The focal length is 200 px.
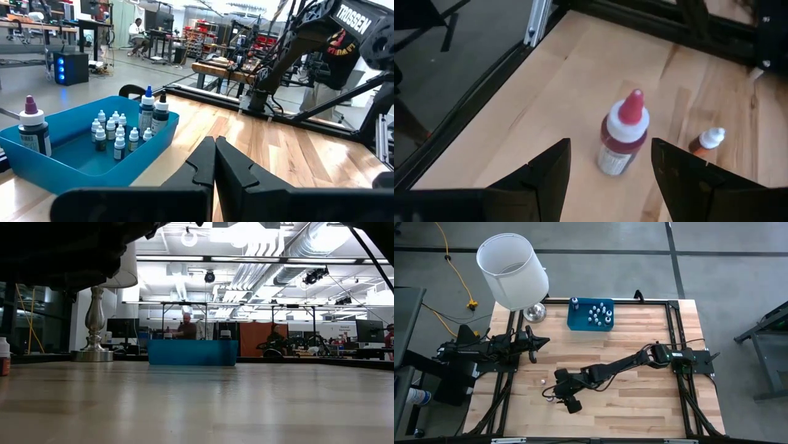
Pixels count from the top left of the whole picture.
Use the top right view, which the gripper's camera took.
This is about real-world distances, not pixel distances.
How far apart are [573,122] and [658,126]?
0.104 metres

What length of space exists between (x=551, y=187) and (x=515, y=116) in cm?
19.3

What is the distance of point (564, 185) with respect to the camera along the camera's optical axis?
0.091m

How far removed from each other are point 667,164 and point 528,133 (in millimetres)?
185

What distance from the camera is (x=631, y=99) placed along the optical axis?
11.9 centimetres

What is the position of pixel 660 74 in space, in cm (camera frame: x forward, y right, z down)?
(29.0, 9.7, -5.4)

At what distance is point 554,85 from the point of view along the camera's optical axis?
0.273 metres

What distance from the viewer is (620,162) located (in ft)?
0.556

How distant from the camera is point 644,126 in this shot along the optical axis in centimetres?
13.1

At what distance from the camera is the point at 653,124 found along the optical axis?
0.246 metres

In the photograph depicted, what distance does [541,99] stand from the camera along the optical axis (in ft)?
0.853

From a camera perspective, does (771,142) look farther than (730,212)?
Yes

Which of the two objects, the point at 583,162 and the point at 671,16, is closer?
the point at 583,162

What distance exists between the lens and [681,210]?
76mm

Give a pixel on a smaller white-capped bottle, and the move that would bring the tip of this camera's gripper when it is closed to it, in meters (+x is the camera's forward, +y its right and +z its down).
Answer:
(705, 143), offset (0.088, 0.100, 0.013)

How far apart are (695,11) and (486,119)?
305mm

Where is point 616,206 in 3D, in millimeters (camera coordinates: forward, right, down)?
(194, 21, 93)

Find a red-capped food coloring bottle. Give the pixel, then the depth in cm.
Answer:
[623, 138], 13.4 cm

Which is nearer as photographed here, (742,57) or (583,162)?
(583,162)
